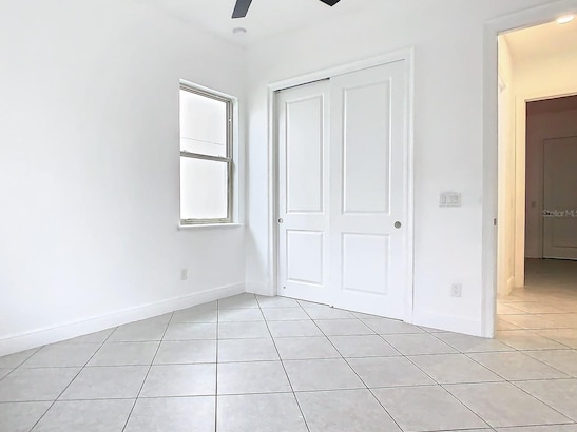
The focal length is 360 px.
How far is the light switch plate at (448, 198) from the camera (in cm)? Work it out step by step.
Edge pixels: (439, 199), (461, 199)
Real size ≈ 17.7 cm
Size in pixels = 461 - 439 = 22 px
Depth = focal length · real size / size in pixels = 360 · 17.7 / 22 = 289.6 cm
